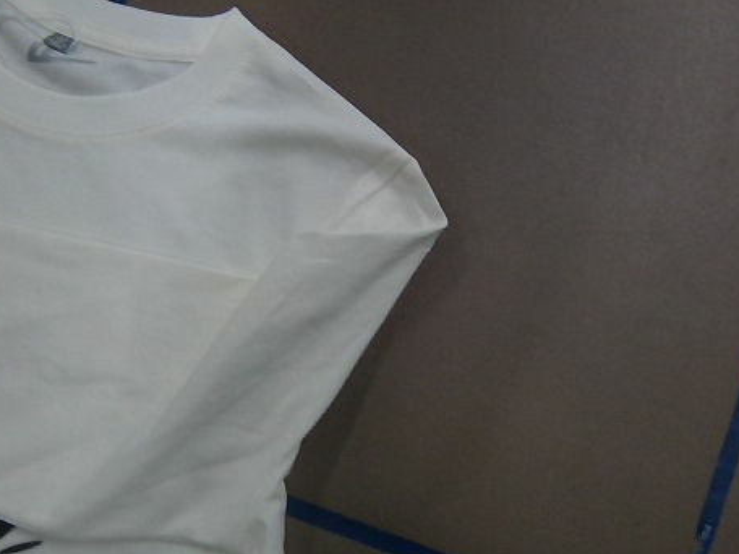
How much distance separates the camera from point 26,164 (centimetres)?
42.3

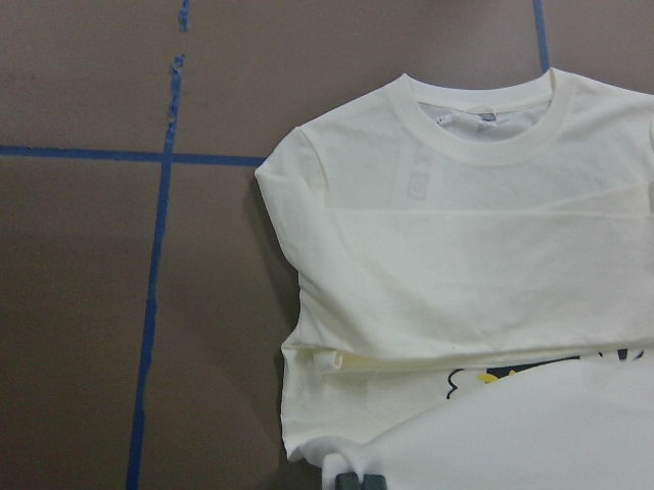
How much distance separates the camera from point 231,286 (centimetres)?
44.5

